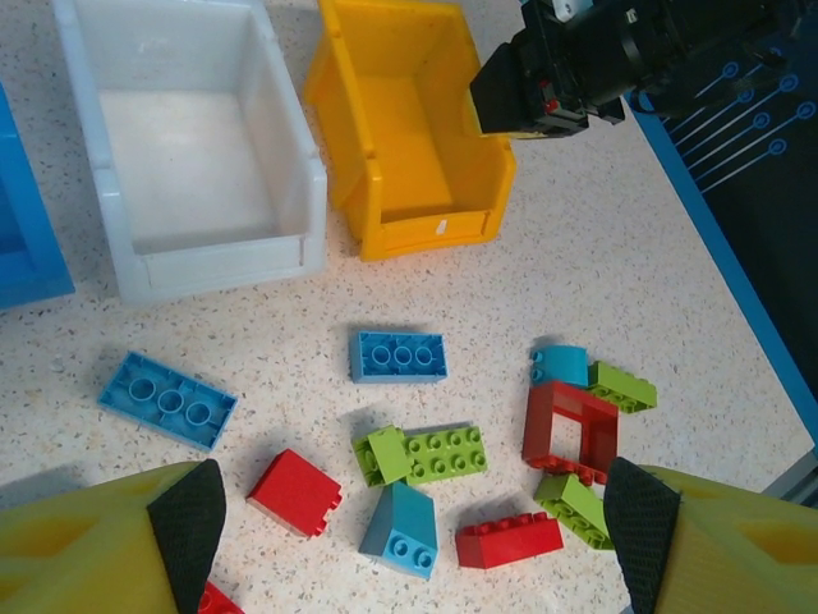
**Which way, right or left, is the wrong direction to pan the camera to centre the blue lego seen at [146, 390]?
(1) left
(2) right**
2

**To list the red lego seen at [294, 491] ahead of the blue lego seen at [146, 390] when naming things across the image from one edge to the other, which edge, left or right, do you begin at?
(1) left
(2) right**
2

